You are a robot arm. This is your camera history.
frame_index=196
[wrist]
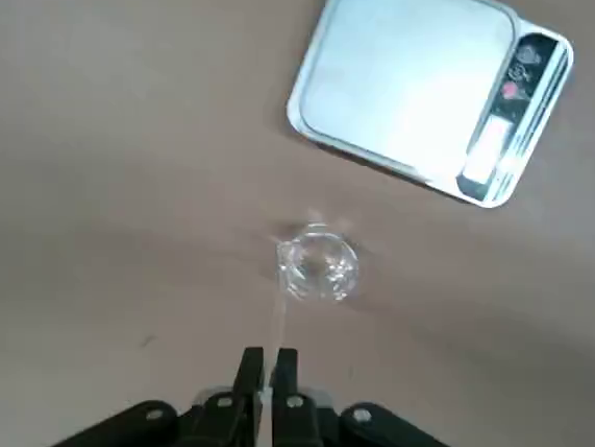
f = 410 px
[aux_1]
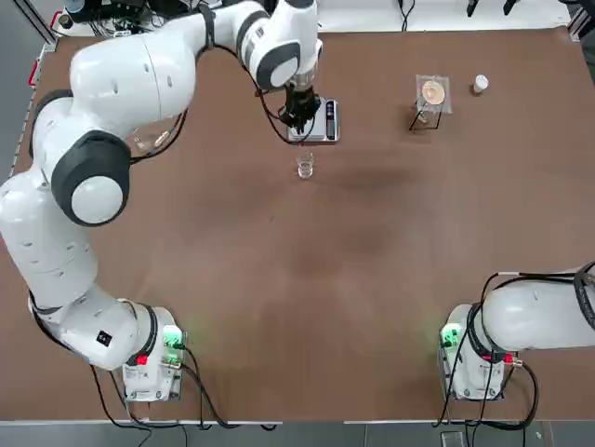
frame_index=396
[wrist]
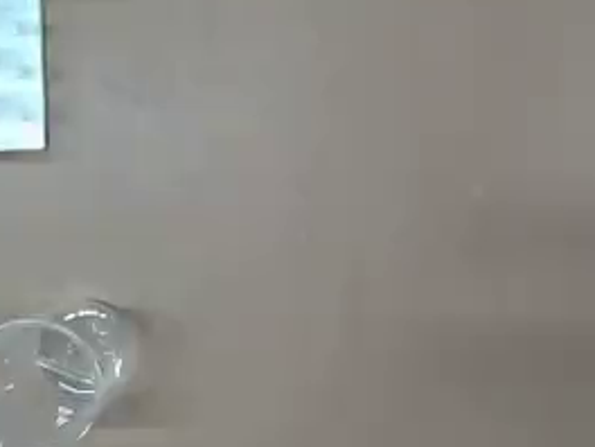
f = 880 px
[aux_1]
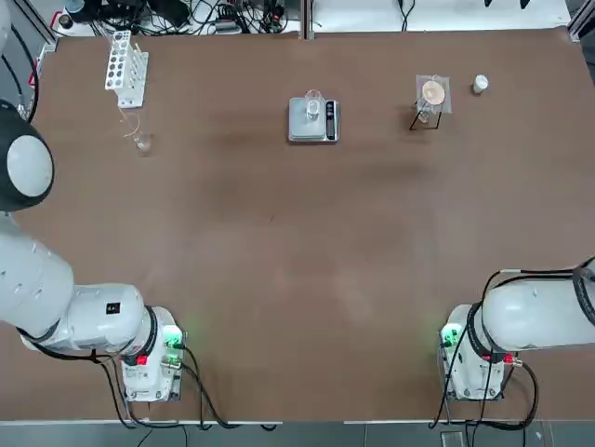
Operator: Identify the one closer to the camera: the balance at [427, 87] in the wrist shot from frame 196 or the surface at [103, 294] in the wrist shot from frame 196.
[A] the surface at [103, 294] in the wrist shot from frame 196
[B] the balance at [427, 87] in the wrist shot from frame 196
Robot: B
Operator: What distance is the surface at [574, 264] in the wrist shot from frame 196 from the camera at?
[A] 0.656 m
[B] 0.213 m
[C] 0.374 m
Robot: C
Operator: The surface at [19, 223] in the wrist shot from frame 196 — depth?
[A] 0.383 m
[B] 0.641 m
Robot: A
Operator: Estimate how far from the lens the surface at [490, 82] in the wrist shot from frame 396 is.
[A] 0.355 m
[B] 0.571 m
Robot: B
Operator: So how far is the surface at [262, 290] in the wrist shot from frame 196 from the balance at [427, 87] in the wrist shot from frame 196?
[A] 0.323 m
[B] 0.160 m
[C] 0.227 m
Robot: C
